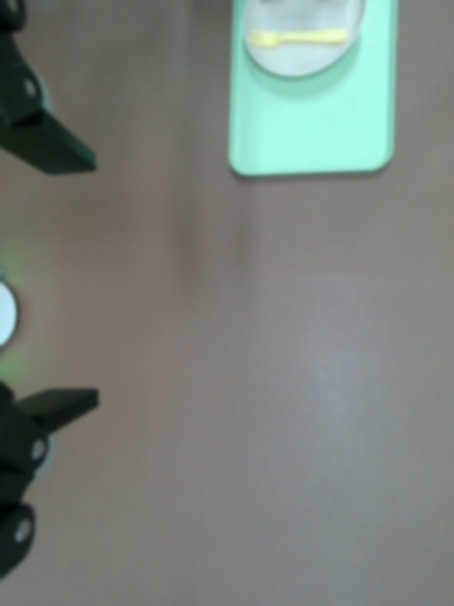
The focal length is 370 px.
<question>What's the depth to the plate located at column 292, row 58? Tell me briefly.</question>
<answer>Approximately 615 mm.</answer>
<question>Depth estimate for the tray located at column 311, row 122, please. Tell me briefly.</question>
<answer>About 609 mm from the camera.</answer>
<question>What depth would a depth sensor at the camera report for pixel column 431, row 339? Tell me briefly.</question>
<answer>Roughly 567 mm from the viewpoint.</answer>
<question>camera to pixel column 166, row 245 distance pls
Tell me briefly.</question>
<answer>Maybe 660 mm.</answer>
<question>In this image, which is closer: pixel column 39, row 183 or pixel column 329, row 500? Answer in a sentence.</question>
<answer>Pretty sure it's pixel column 329, row 500.</answer>
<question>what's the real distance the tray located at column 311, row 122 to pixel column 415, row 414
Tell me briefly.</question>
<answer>503 mm or so.</answer>
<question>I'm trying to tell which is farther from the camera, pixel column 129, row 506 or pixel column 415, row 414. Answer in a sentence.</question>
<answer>Pixel column 129, row 506 is further away.</answer>
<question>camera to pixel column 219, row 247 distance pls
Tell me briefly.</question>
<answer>640 mm.</answer>
